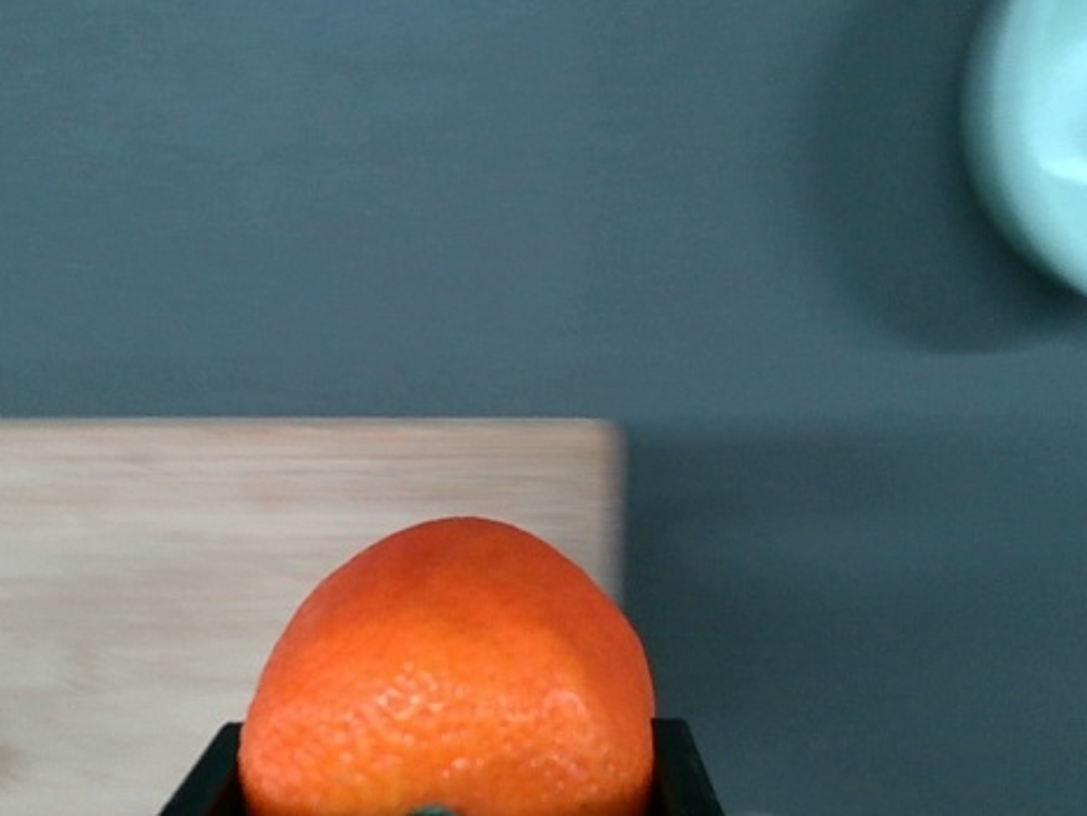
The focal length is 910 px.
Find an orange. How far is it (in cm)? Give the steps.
Position in the image: (447, 749)
Opposite edges: (242, 739), (651, 752)
Apparent size = √((651 − 242)² + (752 − 739)²) = 409 px
Actual size ≈ 6.1 cm
Depth = focal length × actual size / apparent size = 910 × 6.1 / 409 = 13.6 cm
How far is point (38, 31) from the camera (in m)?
0.27
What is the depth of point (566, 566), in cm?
16.1
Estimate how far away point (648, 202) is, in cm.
29.2
